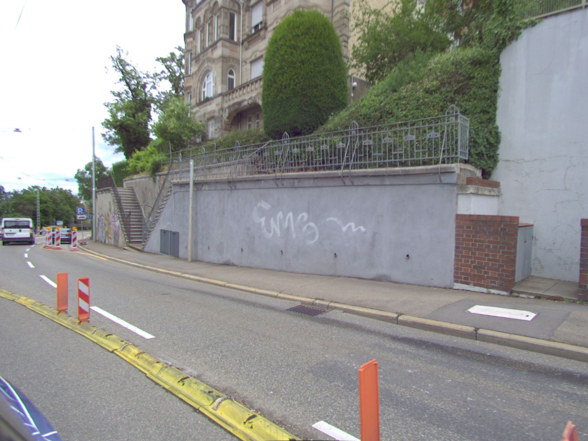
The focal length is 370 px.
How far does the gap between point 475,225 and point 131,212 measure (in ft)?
77.2

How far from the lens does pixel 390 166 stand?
856 cm

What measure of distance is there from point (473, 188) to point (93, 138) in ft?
114

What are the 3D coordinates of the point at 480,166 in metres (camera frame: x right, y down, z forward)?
(4.02, -1.13, 7.73)

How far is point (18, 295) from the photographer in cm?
792

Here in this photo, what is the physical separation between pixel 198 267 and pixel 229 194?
2.62 meters

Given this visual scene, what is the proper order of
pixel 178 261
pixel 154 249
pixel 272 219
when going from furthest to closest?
pixel 154 249 → pixel 178 261 → pixel 272 219

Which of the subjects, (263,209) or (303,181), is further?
(263,209)

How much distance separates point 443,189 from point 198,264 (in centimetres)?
931

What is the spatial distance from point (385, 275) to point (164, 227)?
12.0 metres

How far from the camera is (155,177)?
22.5m

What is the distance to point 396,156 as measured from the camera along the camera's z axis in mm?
8410

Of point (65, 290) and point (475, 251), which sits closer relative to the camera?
point (475, 251)

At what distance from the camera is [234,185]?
1216 centimetres

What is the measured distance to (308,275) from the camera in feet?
32.2

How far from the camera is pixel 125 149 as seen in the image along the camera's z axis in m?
40.2

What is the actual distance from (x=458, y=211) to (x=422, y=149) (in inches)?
61.8

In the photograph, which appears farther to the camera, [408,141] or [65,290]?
[65,290]

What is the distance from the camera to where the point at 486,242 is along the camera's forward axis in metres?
6.70

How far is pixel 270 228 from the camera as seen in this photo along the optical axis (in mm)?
10962

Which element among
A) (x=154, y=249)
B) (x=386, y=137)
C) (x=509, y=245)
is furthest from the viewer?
(x=154, y=249)

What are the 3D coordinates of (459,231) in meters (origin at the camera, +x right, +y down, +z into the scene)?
(3.22, 0.22, 6.97)

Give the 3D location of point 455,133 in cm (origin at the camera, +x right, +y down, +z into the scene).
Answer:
(346, -180, 768)
